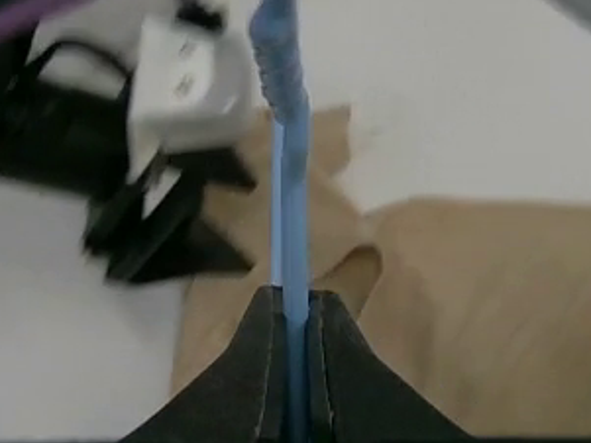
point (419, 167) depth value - 62.5 cm
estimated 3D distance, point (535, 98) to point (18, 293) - 45.0 cm
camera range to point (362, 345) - 11.3 cm
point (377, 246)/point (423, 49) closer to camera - point (377, 246)
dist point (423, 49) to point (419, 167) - 12.6 cm
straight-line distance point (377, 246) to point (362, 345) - 43.0 cm
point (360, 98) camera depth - 66.6 cm
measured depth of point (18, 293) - 61.3 cm
